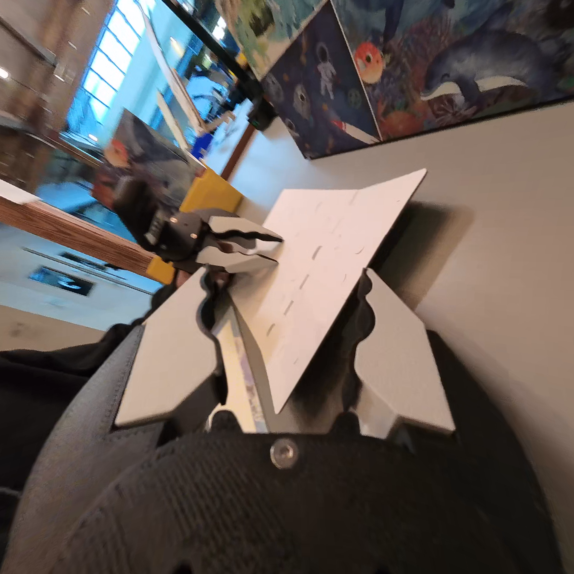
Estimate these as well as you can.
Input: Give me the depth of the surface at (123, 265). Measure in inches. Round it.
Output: Roughly 72 inches.
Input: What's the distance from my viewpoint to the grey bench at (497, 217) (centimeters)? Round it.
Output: The grey bench at (497, 217) sits about 13 centimeters away.
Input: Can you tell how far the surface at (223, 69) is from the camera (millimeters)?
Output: The camera is 3784 millimeters from the surface at (223, 69).
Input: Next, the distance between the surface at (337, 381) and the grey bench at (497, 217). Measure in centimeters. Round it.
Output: I get 13 centimeters.
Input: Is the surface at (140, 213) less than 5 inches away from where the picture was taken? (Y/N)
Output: N
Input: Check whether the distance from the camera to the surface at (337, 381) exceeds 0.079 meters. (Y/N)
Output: Y
